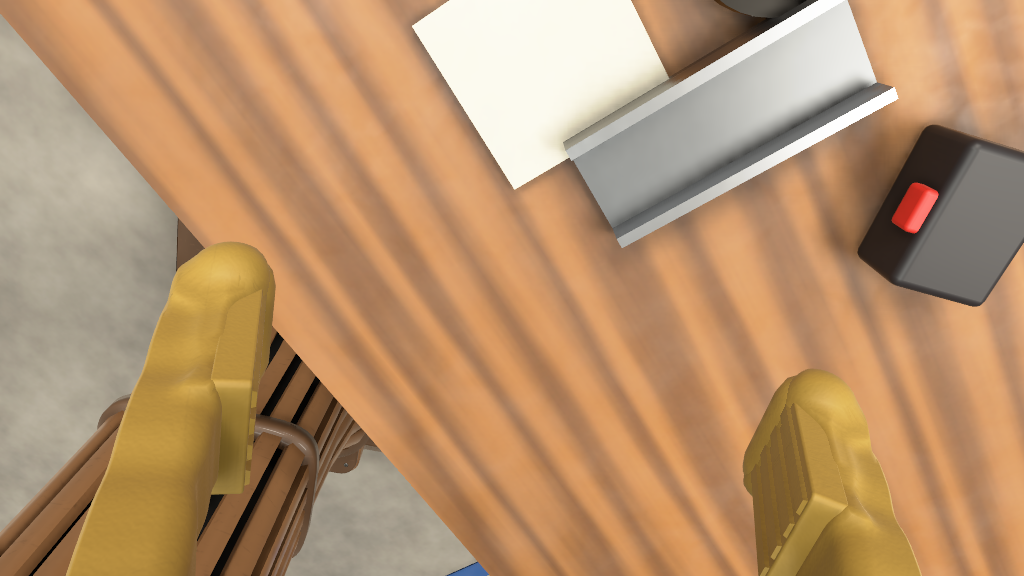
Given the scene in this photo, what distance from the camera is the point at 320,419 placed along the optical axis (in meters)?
0.85

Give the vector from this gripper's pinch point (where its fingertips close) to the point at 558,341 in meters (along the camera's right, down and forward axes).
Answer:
(0.030, 0.021, 0.320)

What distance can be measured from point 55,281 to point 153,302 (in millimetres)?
191

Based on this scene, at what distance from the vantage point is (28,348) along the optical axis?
1.37 m

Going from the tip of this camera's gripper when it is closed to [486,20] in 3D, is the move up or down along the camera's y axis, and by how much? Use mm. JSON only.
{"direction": "up", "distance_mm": 164}

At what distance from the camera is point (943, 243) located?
0.37 m

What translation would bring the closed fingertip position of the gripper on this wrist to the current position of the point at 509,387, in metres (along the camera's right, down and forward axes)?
(-0.004, 0.056, 0.336)

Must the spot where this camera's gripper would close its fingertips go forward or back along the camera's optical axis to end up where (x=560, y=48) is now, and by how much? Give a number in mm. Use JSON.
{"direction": "forward", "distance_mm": 232}

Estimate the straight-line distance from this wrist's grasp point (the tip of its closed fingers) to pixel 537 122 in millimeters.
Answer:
274

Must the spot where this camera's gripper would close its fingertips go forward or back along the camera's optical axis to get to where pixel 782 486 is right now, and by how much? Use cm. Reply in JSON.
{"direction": "back", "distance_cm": 2.2}

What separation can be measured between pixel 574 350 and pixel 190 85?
0.29 m

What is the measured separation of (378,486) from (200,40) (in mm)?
1307

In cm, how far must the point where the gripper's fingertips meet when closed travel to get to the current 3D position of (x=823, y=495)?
5.9

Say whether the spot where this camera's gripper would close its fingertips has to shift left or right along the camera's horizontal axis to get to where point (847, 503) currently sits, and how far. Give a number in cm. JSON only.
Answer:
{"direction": "right", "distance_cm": 4.9}

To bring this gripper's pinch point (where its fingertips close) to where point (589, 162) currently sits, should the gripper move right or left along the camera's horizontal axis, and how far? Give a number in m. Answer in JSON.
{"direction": "right", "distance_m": 0.044}

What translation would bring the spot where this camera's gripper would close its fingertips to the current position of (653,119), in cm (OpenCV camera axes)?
(8.0, -11.5, 24.6)

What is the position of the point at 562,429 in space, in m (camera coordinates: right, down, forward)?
(0.038, 0.106, 0.487)

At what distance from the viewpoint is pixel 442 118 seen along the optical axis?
389mm

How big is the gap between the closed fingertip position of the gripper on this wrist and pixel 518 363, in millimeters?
330

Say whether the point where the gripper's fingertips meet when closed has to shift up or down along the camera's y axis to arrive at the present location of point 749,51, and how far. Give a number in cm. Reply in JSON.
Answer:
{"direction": "up", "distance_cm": 14.2}
